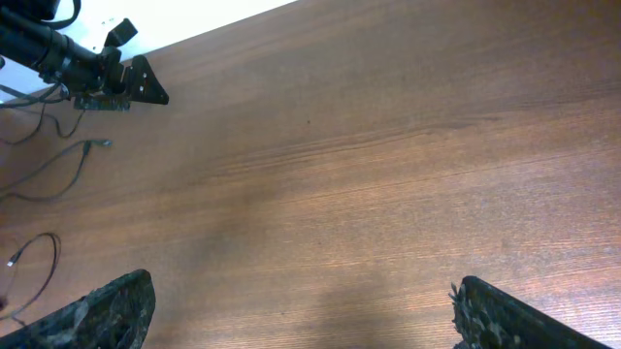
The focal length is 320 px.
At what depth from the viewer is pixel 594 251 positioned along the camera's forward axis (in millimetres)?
359

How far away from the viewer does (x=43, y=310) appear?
0.563m

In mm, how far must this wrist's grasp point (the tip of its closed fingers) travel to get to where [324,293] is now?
359

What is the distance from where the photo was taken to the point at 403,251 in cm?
42.1

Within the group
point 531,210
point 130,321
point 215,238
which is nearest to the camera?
point 130,321

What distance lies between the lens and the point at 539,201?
1.302 ft

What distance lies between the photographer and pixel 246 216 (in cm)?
51.7

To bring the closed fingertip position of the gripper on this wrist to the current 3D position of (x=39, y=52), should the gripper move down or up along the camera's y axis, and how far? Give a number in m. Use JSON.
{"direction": "up", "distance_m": 0.174}

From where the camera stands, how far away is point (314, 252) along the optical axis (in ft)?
1.500

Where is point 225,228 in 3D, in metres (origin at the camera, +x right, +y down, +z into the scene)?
(-0.136, 0.090, 0.520)

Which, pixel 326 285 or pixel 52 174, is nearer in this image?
pixel 326 285

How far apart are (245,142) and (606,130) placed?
0.537 m

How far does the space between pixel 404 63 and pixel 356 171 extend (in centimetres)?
22.0

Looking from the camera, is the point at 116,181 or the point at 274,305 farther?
the point at 116,181

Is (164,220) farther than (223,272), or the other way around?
(164,220)

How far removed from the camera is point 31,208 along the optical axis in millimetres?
690

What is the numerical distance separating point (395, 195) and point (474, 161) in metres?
0.120

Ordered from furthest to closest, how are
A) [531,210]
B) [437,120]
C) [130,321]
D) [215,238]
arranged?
[215,238]
[437,120]
[531,210]
[130,321]

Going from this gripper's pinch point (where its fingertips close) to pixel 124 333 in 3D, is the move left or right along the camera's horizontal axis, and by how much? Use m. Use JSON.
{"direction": "left", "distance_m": 0.048}

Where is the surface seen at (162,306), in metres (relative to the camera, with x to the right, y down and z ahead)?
(-0.230, 0.210, 0.495)

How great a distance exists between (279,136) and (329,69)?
0.163 m

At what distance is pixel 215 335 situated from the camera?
1.478 ft

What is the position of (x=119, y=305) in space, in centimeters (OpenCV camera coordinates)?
(-4.7, 3.3, 7.7)

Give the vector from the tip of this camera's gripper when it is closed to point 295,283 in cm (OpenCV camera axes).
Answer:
(-1.7, 12.1, 35.3)

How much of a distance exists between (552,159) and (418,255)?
0.218 m

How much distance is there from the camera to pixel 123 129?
709mm

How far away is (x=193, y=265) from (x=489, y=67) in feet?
1.873
